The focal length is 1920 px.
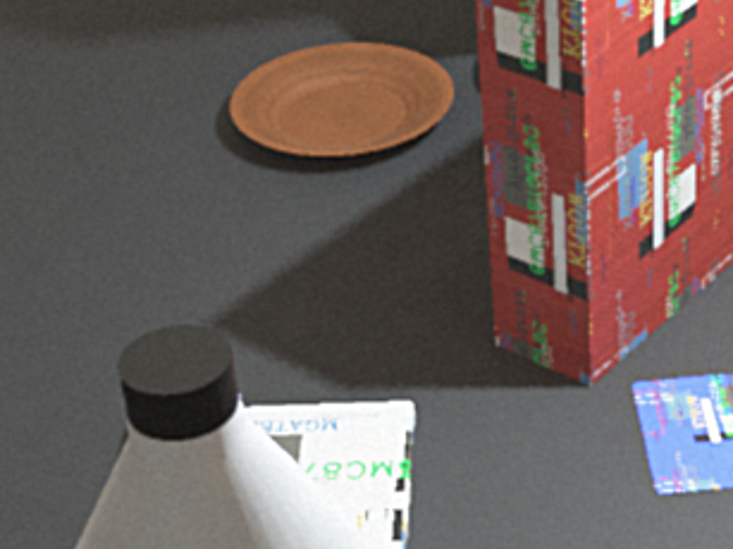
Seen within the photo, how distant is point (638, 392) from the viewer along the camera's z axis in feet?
3.194

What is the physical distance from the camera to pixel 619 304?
3.201 feet

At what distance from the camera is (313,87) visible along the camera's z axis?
1.251 meters

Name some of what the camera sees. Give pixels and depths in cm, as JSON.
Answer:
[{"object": "box", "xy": [617, 110], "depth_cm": 91.0}, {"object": "card", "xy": [698, 435], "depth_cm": 94.2}]

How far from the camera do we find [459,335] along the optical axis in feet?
3.373

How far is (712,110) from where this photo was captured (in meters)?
0.984

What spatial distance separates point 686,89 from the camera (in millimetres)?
955

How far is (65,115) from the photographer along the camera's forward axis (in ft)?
4.121
